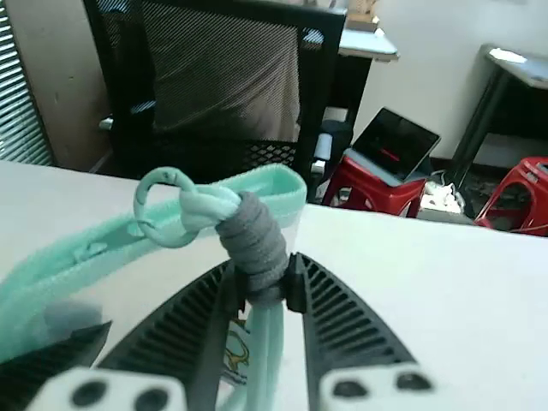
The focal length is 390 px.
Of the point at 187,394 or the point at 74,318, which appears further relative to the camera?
the point at 74,318

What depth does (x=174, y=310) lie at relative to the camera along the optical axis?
0.336 ft

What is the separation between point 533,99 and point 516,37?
34.0 centimetres

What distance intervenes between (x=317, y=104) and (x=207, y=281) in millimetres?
740

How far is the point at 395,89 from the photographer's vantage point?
2.211 meters

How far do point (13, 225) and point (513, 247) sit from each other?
2.064ft

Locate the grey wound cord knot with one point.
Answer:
(257,240)

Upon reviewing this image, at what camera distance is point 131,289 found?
0.378 m

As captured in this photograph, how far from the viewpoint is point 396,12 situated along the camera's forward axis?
200.7 cm

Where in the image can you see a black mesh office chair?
(222, 77)

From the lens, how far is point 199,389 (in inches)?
3.31

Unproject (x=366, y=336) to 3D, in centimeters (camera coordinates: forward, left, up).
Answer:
(9.4, -2.0, -3.1)

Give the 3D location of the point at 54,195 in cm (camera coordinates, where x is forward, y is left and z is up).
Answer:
(47.0, 27.7, 1.2)

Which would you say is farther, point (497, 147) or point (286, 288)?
point (497, 147)

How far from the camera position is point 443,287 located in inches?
17.73

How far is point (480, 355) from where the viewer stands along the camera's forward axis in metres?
0.381

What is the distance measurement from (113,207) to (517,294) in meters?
0.496

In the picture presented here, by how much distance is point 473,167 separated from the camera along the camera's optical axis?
2383 millimetres

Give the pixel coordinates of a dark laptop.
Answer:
(402, 142)

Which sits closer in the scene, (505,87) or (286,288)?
(286,288)
